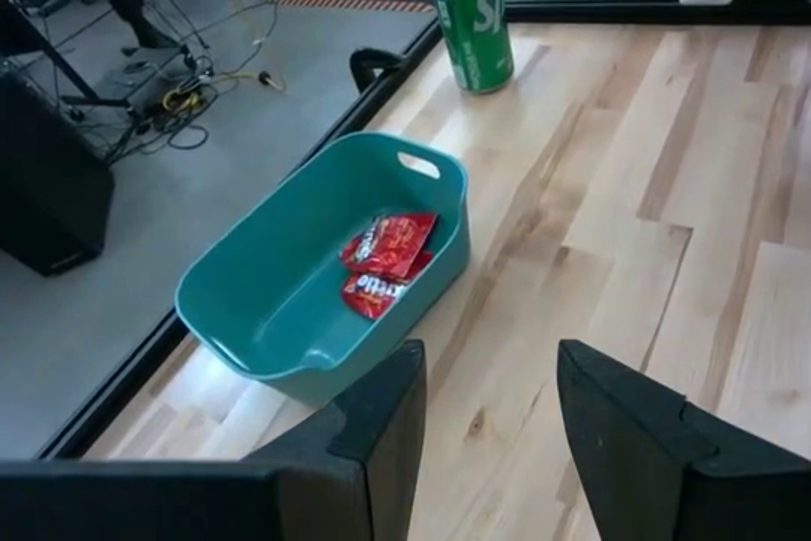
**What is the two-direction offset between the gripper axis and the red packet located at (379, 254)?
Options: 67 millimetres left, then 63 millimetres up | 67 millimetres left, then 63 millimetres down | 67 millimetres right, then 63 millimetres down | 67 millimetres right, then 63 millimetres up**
67 millimetres left, then 63 millimetres down

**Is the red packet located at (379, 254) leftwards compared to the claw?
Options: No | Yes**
Yes

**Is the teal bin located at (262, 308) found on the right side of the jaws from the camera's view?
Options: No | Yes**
No

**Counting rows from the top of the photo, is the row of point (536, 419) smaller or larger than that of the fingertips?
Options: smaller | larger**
larger

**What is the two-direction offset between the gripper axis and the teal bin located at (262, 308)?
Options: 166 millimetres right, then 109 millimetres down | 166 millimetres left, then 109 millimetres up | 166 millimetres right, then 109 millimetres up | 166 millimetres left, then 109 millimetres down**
166 millimetres left, then 109 millimetres down

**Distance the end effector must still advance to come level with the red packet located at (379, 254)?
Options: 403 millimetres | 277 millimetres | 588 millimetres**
277 millimetres

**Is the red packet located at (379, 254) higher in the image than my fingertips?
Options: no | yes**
yes

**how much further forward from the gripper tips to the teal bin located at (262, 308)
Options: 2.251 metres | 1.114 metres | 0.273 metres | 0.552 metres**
0.273 metres

